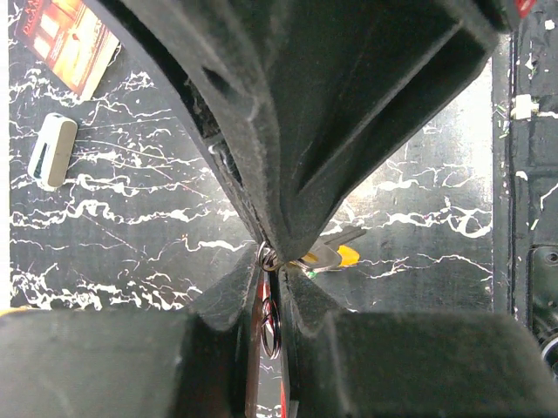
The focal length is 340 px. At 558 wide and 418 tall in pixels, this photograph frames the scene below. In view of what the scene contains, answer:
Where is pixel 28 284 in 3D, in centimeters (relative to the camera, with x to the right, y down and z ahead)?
(-40.1, 12.0, 55.5)

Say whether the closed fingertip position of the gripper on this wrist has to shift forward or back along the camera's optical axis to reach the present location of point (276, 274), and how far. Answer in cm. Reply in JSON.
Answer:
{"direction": "back", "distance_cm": 3.0}

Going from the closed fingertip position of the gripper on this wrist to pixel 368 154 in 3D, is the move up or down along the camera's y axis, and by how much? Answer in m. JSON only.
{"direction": "up", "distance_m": 0.034}

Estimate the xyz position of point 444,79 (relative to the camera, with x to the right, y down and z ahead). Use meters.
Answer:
(0.040, -0.031, 0.079)

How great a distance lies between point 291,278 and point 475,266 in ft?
0.900

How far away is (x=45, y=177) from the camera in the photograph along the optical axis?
49.9 cm

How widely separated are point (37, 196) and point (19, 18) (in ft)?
0.949

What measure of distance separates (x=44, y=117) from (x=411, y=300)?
58.8 cm

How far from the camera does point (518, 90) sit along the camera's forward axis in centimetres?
29.9

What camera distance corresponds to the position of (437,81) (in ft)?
0.261

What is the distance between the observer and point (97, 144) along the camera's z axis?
1.613 feet

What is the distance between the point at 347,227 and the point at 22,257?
21.16 inches

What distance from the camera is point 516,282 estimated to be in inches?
11.80

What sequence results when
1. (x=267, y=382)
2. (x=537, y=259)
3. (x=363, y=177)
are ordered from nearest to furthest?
(x=363, y=177)
(x=537, y=259)
(x=267, y=382)

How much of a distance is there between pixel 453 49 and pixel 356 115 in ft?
0.094

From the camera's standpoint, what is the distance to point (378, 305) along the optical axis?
0.344m

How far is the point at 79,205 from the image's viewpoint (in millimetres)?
507

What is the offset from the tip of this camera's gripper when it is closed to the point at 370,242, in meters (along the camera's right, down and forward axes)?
(0.101, 0.013, 0.197)

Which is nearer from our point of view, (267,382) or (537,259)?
(537,259)

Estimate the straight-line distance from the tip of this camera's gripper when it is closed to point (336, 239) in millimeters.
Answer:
212

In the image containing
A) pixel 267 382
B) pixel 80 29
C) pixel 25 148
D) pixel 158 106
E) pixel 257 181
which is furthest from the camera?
pixel 25 148

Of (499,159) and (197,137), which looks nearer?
(197,137)

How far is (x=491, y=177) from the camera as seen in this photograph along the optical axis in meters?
0.305

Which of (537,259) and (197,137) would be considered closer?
(197,137)

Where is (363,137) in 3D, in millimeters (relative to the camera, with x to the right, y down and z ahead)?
(24, -19, 89)

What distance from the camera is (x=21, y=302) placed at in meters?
0.562

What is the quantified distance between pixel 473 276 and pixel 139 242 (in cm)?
39.5
